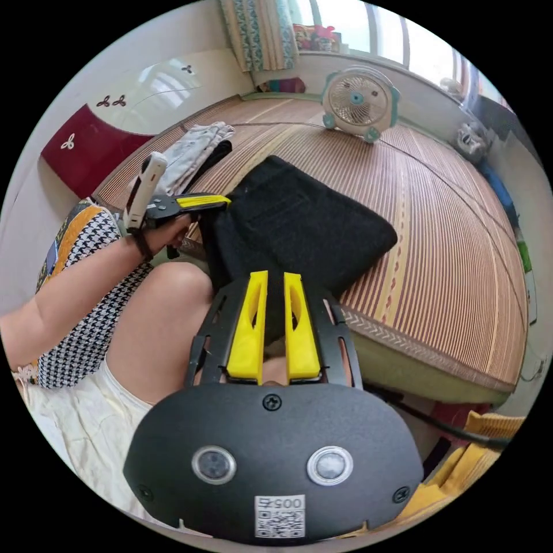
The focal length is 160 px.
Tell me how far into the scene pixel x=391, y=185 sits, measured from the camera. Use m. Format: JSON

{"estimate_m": 0.36}

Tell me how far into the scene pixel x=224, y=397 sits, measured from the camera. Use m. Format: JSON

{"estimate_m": 0.05}

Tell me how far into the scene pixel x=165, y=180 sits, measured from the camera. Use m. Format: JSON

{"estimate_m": 0.35}

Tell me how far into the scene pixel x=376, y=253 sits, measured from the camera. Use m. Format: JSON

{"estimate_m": 0.26}

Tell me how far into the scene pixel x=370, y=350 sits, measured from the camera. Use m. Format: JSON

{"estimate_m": 0.26}

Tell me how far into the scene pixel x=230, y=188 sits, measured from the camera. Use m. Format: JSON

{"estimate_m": 0.40}

